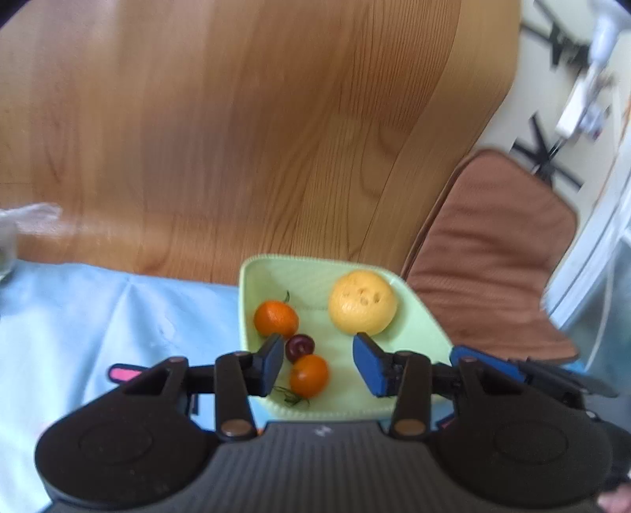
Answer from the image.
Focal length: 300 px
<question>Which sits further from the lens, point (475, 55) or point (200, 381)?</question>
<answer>point (475, 55)</answer>
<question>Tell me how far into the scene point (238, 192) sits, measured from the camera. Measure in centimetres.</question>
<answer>~29.5 cm</answer>
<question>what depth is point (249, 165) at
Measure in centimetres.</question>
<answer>~27.7 cm</answer>
